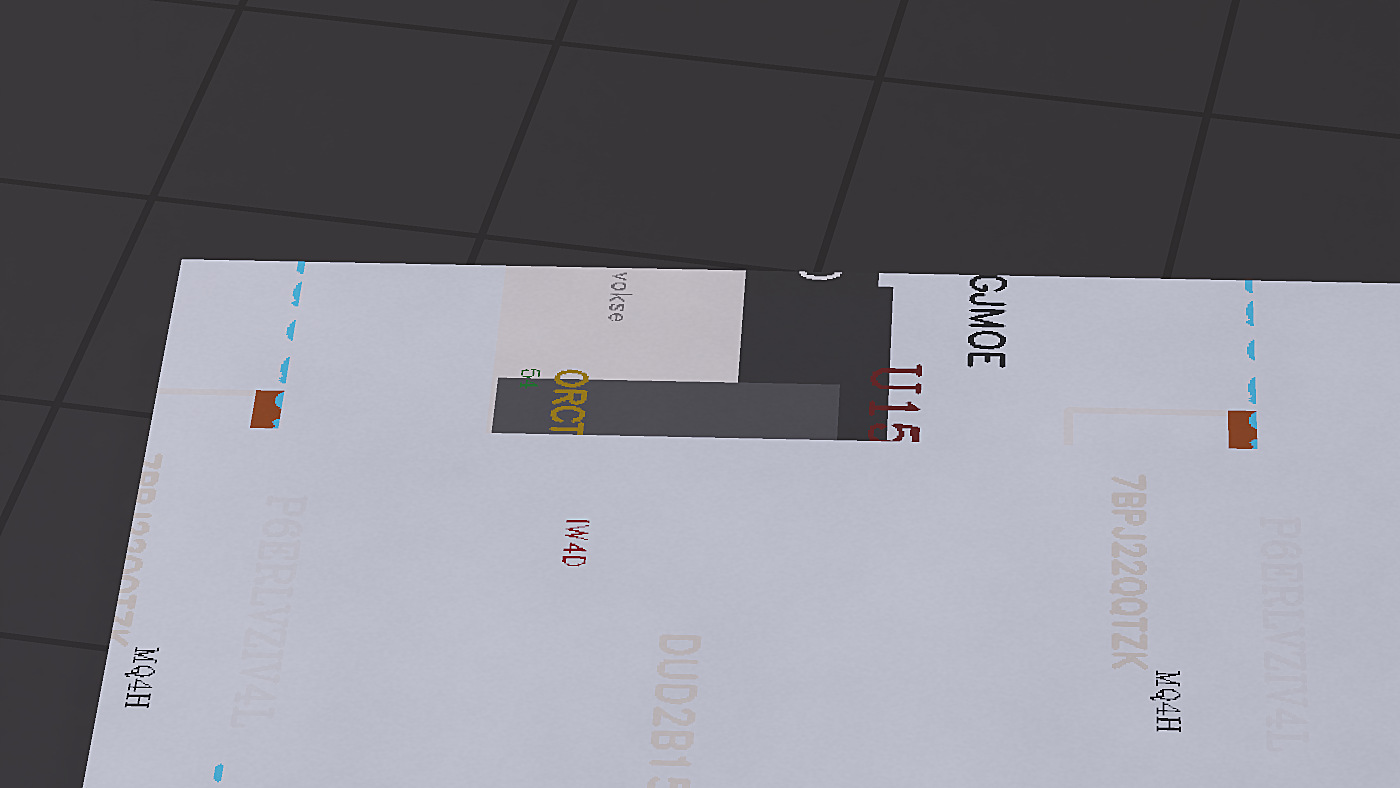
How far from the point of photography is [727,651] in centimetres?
87.7

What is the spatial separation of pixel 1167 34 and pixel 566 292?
0.126 m

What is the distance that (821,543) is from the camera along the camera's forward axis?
89.5 centimetres

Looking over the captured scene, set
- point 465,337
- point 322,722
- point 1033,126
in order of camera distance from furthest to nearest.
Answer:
point 1033,126 > point 465,337 > point 322,722

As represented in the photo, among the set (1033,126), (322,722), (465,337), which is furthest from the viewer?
(1033,126)

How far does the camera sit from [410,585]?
88.9cm

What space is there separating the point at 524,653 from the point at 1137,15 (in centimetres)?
19.5

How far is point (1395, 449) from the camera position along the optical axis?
0.910 m

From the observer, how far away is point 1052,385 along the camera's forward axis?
923 mm

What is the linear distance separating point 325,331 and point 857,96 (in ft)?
0.364

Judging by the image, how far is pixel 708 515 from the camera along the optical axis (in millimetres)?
900

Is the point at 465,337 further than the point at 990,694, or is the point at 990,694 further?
the point at 465,337

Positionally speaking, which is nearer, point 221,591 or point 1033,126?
point 221,591

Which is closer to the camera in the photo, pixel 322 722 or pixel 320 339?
pixel 322 722

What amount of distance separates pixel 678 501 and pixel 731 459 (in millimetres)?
12

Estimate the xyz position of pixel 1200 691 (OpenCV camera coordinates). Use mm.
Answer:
(68, 41, 869)

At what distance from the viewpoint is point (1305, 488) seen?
2.964ft

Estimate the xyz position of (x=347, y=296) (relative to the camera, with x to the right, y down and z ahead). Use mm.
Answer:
(-52, -14, 941)

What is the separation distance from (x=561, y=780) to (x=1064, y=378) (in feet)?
0.368

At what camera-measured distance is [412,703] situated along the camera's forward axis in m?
0.869

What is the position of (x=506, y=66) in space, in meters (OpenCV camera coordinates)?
(-0.031, -0.052, 1.010)

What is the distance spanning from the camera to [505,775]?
33.77 inches

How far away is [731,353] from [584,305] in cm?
2.5
